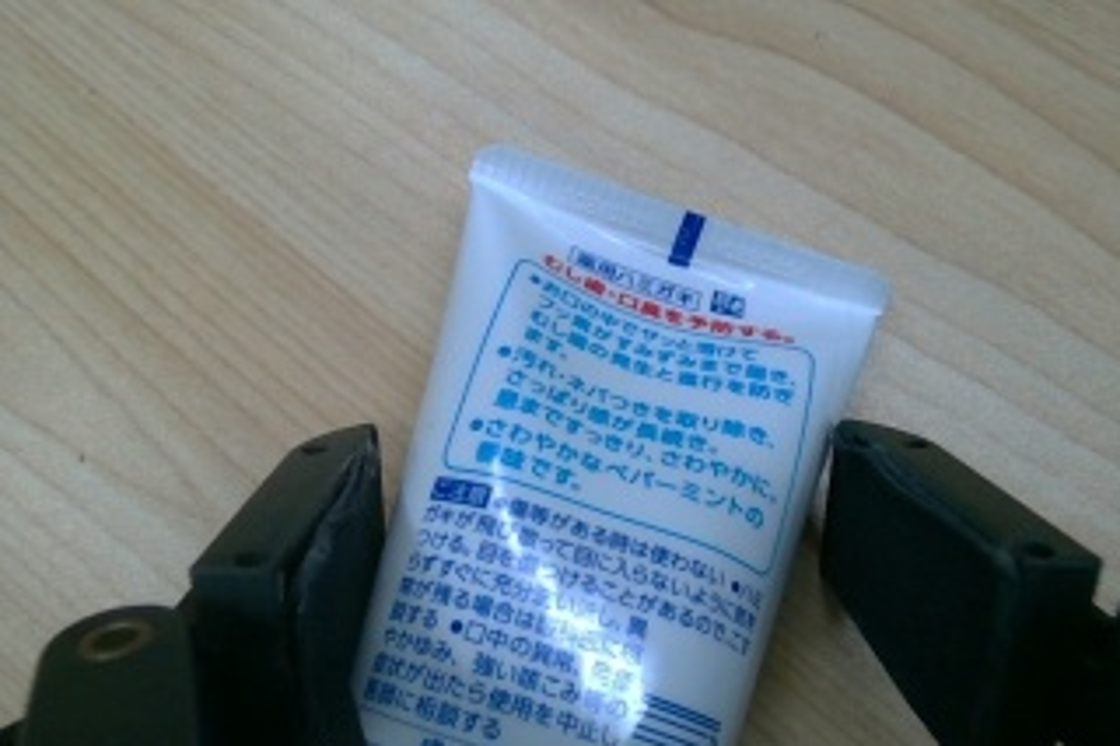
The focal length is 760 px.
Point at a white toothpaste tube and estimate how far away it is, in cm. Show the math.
Pixel: (645, 330)
Edge pixels: (401, 491), (781, 586)
Size in pixels = sqrt((781 - 401)**2 + (586 - 491)**2) = 392 px
True size ~ 4.3 cm
Distance from the camera = focal length * true size / size in pixels = 760 * 4.3 / 392 = 8.3 cm
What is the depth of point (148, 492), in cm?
10.9
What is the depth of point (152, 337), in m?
0.114
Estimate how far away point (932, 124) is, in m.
0.121
